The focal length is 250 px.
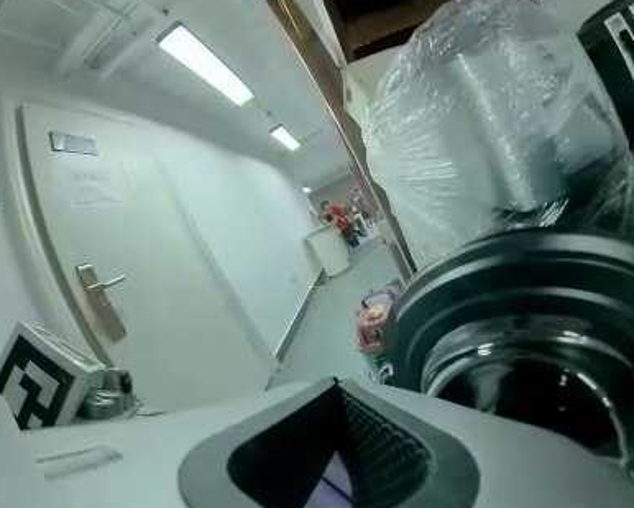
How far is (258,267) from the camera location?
2.325 metres

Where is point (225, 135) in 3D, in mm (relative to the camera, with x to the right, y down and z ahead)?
(-1166, -1484, 2916)

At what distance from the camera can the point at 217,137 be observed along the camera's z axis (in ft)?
8.810

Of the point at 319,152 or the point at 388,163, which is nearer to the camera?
the point at 388,163

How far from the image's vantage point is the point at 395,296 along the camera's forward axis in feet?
2.997

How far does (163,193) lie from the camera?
1518 millimetres

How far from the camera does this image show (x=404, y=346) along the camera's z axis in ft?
1.139

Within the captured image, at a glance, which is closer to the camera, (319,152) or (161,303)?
(161,303)

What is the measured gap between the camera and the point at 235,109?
2835 mm

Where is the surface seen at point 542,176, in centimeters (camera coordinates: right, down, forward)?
(39.4, -14.1, 32.5)

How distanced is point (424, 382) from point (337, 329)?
1705mm

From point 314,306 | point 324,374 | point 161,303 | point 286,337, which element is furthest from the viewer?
point 314,306

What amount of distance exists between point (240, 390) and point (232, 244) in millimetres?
1169

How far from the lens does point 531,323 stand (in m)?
0.192

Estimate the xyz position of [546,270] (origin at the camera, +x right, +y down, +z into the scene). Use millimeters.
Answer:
(216, 15, 178)

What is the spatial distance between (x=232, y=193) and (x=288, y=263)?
1.048 m

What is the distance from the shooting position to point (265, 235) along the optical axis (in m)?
2.775

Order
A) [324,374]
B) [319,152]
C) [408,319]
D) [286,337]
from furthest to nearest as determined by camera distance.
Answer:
[319,152]
[286,337]
[324,374]
[408,319]

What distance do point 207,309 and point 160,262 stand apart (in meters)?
0.399

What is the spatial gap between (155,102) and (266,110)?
173.0 centimetres

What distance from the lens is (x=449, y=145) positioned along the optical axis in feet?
1.363

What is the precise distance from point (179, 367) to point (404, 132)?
1319 millimetres

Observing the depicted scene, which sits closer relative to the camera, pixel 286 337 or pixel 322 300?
pixel 286 337
